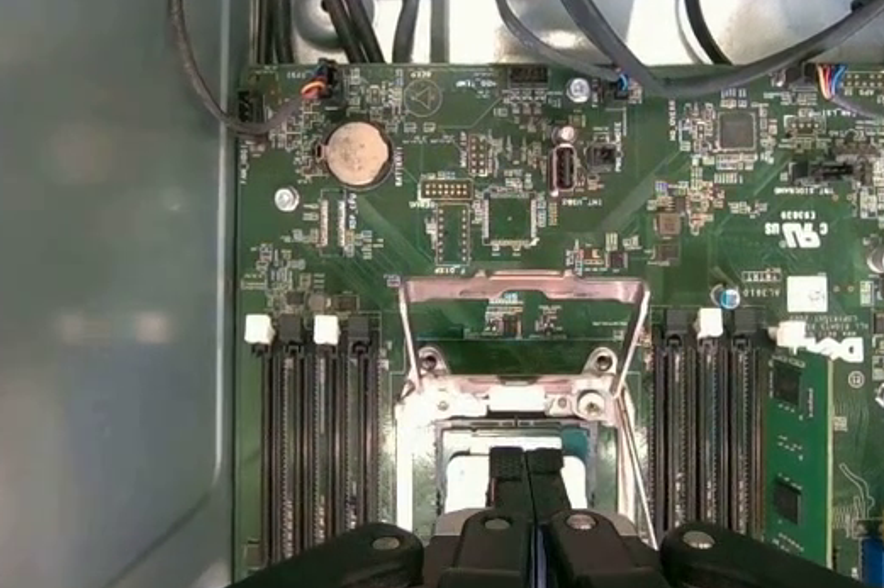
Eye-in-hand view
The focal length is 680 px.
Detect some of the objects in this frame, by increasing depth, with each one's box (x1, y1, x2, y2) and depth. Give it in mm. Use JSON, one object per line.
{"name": "black RAM slot", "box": [747, 349, 769, 537], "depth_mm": 210}
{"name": "black RAM slot", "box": [726, 344, 752, 534], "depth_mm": 212}
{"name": "black RAM slot", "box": [260, 354, 278, 566], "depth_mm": 212}
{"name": "black RAM slot", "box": [680, 342, 702, 522], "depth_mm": 212}
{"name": "black RAM slot", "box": [714, 339, 736, 527], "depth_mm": 212}
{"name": "black RAM slot", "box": [697, 341, 719, 524], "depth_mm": 212}
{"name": "black RAM slot", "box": [652, 329, 679, 534], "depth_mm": 213}
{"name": "black RAM slot", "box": [356, 346, 380, 524], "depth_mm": 214}

